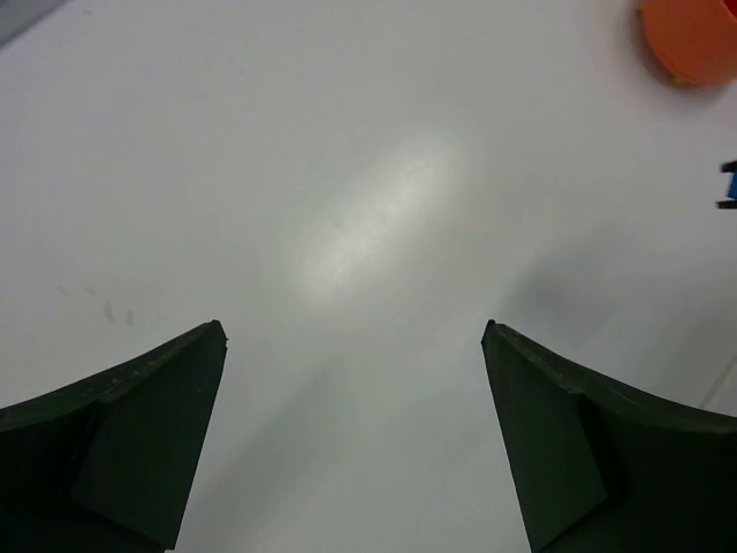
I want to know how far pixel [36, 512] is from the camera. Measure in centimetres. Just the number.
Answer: 6.8
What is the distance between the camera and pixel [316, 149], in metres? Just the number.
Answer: 0.407
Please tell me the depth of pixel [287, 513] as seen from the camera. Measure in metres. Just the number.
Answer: 0.376
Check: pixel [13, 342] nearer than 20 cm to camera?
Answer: no
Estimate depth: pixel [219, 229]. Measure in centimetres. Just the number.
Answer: 38.4
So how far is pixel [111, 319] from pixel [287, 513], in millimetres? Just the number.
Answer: 216
